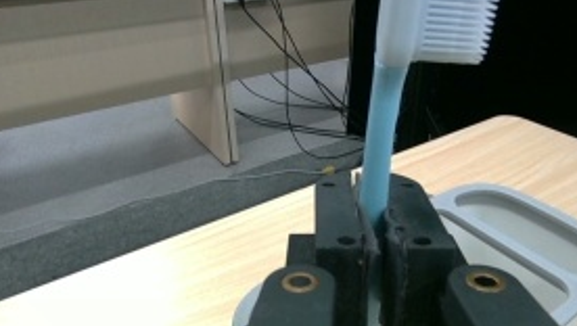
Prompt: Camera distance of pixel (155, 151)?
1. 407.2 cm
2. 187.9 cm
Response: 2. 187.9 cm

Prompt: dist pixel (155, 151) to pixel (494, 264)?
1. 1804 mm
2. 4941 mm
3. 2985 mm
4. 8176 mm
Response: 1. 1804 mm

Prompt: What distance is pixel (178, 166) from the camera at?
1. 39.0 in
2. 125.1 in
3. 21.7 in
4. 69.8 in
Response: 4. 69.8 in

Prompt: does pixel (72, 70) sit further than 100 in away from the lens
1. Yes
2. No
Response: 2. No

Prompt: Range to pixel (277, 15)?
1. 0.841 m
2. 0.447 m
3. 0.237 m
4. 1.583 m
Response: 4. 1.583 m

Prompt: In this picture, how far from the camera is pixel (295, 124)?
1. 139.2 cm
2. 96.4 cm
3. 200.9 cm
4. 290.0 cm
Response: 3. 200.9 cm

